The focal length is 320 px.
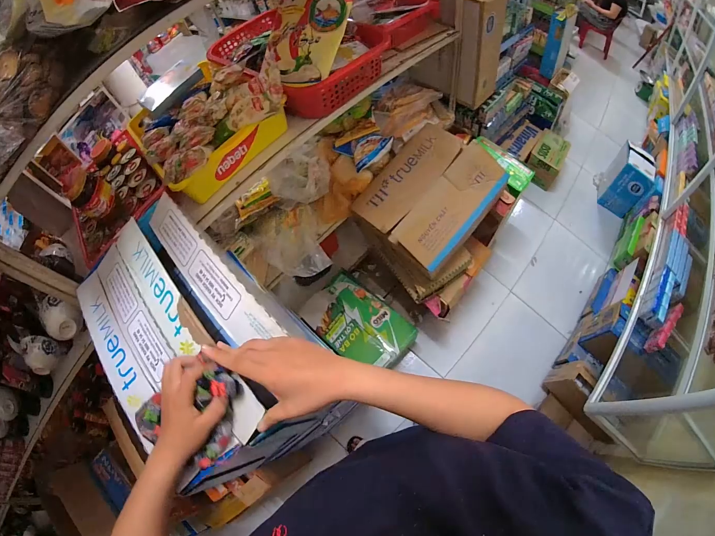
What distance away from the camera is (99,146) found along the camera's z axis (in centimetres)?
55.4

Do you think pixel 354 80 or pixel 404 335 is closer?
pixel 354 80

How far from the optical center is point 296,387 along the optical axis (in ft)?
0.93

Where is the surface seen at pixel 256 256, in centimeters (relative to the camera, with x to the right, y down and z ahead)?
(-30.2, -3.4, 93.2)

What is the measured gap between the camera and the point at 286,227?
0.93 m

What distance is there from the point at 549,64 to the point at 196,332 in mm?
1835

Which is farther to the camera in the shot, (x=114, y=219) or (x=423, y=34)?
(x=423, y=34)

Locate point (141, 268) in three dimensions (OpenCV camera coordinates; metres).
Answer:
(-0.319, 0.003, 0.397)

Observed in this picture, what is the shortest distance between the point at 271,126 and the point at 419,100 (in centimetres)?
56.9

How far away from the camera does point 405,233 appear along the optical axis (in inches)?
34.52

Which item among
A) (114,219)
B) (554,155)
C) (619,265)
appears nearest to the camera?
(114,219)

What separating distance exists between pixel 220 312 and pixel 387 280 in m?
1.00

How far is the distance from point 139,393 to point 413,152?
3.043 feet

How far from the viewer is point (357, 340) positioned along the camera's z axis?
44.34 inches

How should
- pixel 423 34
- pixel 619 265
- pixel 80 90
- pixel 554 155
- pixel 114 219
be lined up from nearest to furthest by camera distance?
pixel 80 90 < pixel 114 219 < pixel 423 34 < pixel 619 265 < pixel 554 155

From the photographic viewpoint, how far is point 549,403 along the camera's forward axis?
1.08 metres

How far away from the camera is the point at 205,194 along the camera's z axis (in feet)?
1.88

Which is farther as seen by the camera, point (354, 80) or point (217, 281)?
point (354, 80)

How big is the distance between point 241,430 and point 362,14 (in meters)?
1.06

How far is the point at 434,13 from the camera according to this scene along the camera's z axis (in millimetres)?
712

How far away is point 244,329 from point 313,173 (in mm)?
670

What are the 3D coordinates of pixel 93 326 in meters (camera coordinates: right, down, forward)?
(-0.421, 0.099, 0.376)

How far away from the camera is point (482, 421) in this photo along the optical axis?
29.9cm
